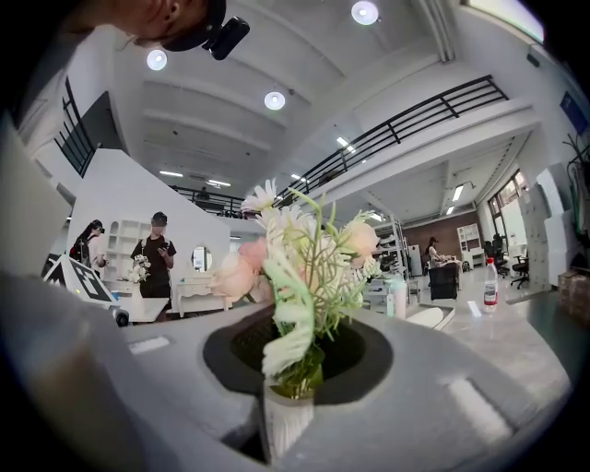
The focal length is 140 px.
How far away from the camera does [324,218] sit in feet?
16.203

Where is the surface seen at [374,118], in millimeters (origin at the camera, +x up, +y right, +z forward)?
(2827, 1887, 2645)

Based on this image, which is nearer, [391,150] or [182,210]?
[391,150]

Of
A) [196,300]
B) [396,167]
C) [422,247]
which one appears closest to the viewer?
[396,167]

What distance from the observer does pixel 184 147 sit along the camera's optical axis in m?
4.791

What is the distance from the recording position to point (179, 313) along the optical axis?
205.0 cm

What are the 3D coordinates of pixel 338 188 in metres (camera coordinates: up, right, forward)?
(1.005, 0.921, 3.065)

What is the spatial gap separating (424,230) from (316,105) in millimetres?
6882

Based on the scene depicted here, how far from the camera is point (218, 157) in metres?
5.764

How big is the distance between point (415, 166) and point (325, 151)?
16.071 feet

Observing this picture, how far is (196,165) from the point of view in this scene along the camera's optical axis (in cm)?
589.1

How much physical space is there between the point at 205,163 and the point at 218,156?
95.5 centimetres

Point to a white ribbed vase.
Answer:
[285,421]

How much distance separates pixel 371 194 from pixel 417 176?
120.2 centimetres

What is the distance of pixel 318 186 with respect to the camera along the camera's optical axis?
4106 mm

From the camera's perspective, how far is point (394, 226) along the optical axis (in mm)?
2152

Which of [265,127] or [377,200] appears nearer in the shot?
[377,200]

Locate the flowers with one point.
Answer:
[308,249]

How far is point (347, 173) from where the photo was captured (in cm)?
281.5
